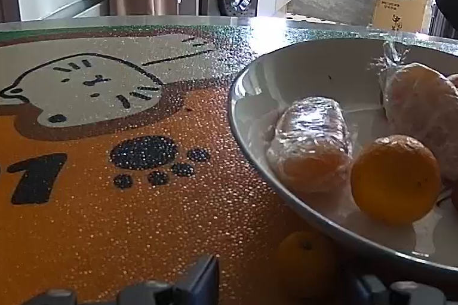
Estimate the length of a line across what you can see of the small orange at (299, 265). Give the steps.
True size ~ 2.3 cm
Opposite edges: (276, 265), (338, 265)
Size in pixels = 338 - 276 = 62 px
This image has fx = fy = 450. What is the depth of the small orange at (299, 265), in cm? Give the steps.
Depth = focal length * true size / size in pixels = 450 * 2.3 / 62 = 16.7 cm
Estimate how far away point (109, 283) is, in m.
0.160
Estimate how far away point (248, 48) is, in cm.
36.1
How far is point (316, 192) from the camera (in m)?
0.188
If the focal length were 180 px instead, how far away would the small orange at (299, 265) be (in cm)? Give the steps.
Depth = focal length * true size / size in pixels = 180 * 2.3 / 62 = 6.7 cm
